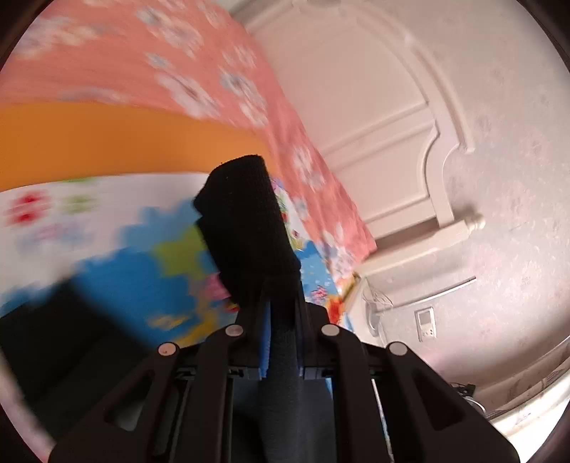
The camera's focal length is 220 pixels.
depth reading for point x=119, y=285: 17 centimetres.
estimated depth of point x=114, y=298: 16 centimetres.
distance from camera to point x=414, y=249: 72 centimetres.
